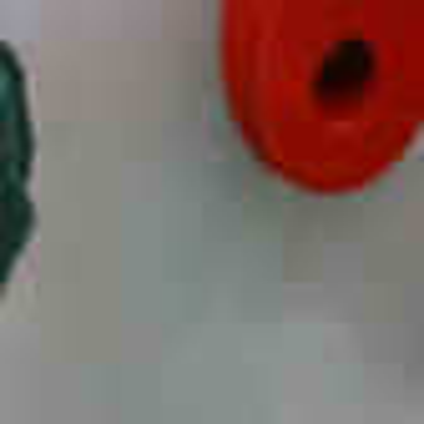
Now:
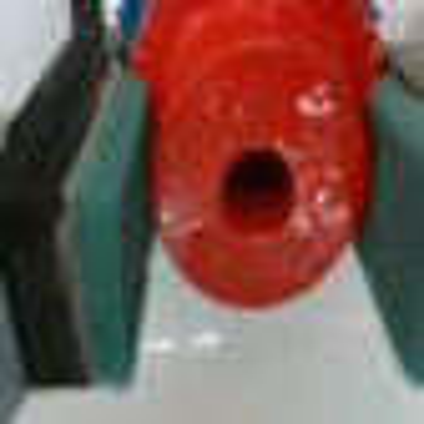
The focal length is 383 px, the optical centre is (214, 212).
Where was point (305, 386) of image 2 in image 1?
out of view
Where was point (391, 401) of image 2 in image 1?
out of view
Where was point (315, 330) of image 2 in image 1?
out of view
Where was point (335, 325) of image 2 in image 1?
out of view
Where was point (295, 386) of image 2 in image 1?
out of view
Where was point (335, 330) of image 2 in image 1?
out of view
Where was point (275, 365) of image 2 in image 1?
out of view
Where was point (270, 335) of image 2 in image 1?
out of view
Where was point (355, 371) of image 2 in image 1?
out of view
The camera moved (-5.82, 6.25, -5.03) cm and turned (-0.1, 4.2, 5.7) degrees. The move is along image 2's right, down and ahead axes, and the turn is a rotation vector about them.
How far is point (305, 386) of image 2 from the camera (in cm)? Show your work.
Match in image 1: out of view, so can't triangulate
Depth by eye ≈ 33.6 cm
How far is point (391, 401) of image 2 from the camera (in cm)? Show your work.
Match in image 1: out of view, so can't triangulate
Depth by eye ≈ 35.3 cm
